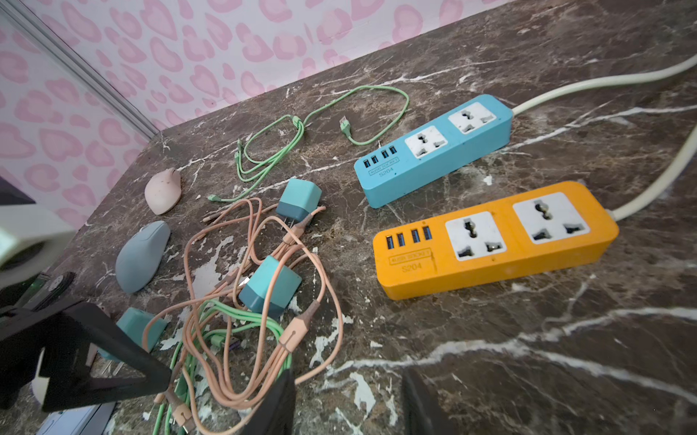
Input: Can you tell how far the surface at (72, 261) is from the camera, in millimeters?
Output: 485 mm
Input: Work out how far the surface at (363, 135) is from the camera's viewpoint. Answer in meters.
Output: 0.350 m
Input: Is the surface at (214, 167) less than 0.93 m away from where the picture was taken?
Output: Yes
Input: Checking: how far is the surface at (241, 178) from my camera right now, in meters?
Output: 0.406 m
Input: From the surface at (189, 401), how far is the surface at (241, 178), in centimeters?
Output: 28.6 cm
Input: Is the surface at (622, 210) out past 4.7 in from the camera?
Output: Yes
